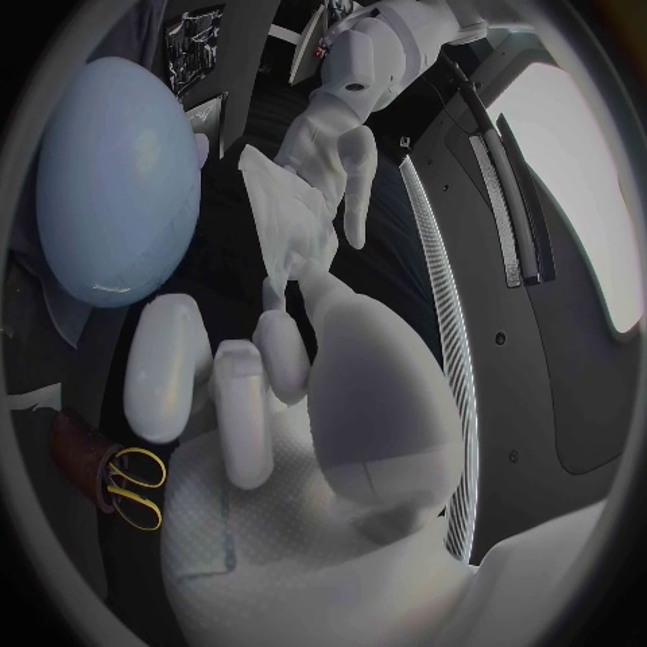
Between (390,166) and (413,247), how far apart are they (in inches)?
49.68

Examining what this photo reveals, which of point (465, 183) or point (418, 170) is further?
point (418, 170)

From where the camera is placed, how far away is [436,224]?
158.5cm

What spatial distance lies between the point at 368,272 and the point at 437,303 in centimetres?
84.1

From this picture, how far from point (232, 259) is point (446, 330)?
158.6 cm

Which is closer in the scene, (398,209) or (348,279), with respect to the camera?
(348,279)

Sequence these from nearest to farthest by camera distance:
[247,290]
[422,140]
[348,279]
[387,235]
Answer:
[247,290], [348,279], [387,235], [422,140]

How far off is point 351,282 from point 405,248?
80.8 cm

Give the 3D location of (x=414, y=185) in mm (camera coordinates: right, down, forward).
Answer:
(1249, -1441, 1917)

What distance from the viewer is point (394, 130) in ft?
6.30

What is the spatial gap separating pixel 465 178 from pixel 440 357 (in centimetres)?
150.0

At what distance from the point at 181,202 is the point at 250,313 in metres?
0.54

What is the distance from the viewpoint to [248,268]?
681 millimetres

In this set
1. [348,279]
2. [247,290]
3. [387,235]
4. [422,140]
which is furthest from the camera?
[422,140]

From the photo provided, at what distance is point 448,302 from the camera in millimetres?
1347

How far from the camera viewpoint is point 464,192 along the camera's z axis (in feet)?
4.20

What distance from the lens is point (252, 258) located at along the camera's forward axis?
703 millimetres

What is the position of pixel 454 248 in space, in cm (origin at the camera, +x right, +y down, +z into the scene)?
(127.2, -55.7, 136.2)

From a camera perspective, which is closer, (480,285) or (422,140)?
(480,285)

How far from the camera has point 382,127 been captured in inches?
75.81

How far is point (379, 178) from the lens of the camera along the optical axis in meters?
1.66

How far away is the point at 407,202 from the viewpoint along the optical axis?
185.5 centimetres

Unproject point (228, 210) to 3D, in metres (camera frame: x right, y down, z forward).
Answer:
(-0.411, -0.410, 0.707)
